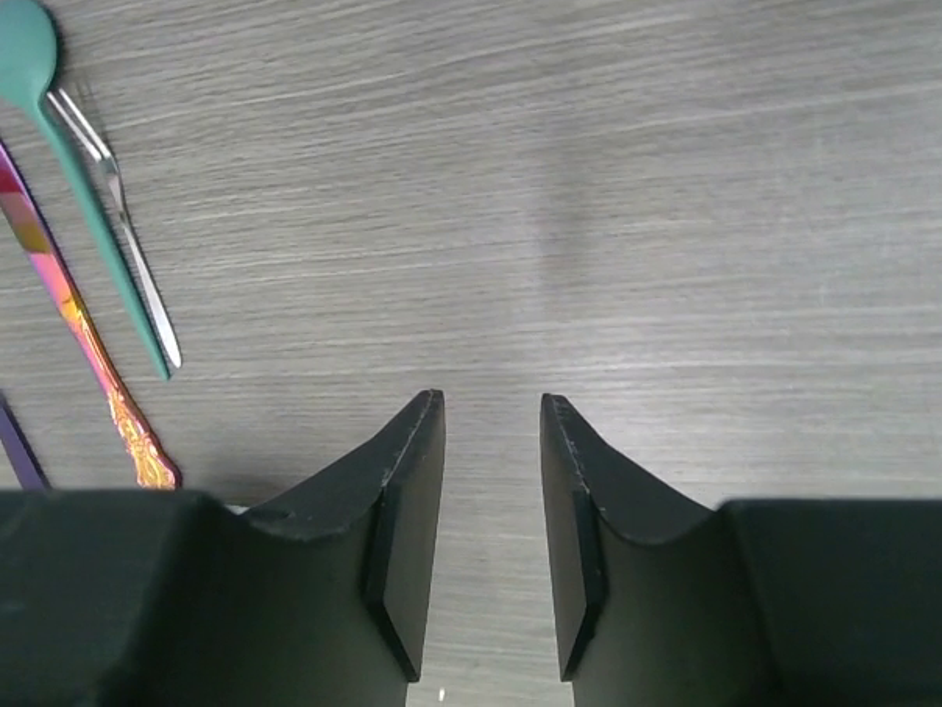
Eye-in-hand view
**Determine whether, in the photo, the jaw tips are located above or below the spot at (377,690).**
The jaw tips appear above the spot at (377,690) in the photo.

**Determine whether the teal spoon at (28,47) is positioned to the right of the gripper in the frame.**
no

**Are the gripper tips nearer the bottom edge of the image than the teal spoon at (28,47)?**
Yes.

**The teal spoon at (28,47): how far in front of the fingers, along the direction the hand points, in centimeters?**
About 17.4 centimeters along the axis.

